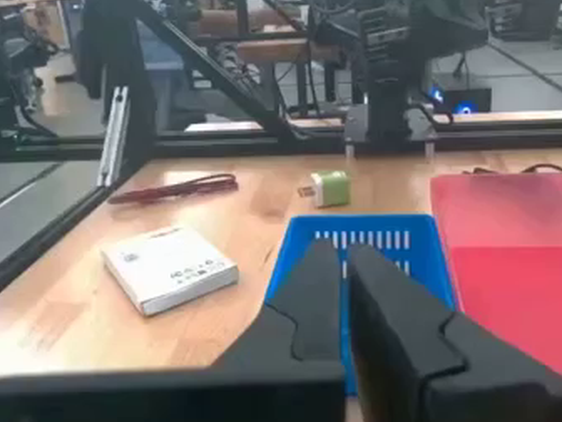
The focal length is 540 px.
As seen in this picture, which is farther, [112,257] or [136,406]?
[112,257]

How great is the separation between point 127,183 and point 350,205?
306mm

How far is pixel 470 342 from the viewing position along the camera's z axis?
2.81 inches

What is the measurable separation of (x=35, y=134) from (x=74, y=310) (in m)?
0.503

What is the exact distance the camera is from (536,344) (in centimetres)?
35.9

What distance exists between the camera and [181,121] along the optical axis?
2.971 ft

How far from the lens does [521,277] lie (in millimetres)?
434

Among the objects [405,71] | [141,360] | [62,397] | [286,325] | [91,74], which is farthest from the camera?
[91,74]

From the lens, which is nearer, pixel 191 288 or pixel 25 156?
pixel 191 288

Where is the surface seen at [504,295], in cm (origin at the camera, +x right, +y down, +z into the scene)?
(17.3, 6.5, 41.5)

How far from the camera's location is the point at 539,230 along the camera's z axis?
0.468 metres

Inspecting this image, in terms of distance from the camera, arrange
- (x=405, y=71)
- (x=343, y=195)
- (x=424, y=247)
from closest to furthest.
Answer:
(x=424, y=247), (x=343, y=195), (x=405, y=71)

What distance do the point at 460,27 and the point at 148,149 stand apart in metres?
0.477

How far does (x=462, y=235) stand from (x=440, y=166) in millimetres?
219

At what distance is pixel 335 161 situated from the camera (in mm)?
727

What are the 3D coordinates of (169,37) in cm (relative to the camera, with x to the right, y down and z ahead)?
(-15.1, -23.6, 73.1)

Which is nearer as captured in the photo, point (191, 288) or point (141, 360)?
point (141, 360)

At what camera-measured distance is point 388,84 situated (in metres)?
0.717

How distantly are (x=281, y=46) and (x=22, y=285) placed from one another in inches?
64.25

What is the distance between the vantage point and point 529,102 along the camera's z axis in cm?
330.9

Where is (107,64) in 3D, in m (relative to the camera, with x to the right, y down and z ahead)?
(-0.241, -0.205, 0.754)

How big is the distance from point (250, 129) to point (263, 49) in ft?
4.050

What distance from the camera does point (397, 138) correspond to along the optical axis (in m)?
0.728
